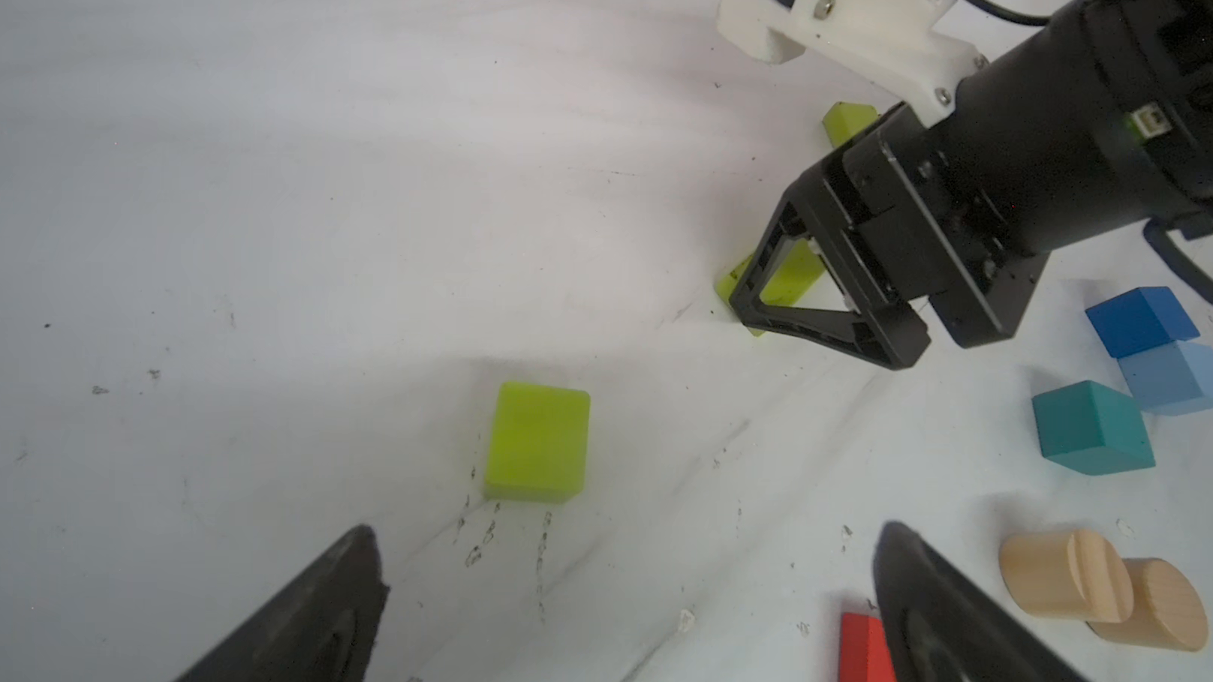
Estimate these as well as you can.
1. Suppose I flip the picture like a mirror. Where does the yellow-green block @ column 540, row 422 land relative to the light blue block @ column 1175, row 375: left or right?
a) left
b) right
b
2. Suppose someone pokes the teal block @ column 1090, row 419 so it slides right in the picture; does it go toward the centre or away from the centre of the frame?
a) toward the centre
b) away from the centre
b
3. Assuming the light blue block @ column 1175, row 375 and the yellow-green block @ column 540, row 422 were identical in real size, which would cover fewer pixels, the light blue block @ column 1175, row 375 or the yellow-green block @ column 540, row 422?
a) the yellow-green block
b) the light blue block
b
4. A vertical partition drawn in the image halfway between the teal block @ column 1090, row 419 and the yellow-green block @ column 540, row 422 splits the picture in two. Which part holds the teal block @ column 1090, row 419: right or left?
a) left
b) right
b
5. If a grayscale depth render shows close things white and distant things black, which would be blacker, the yellow-green block @ column 540, row 422 or the dark blue block @ column 1140, row 319?
a) the yellow-green block
b) the dark blue block
b
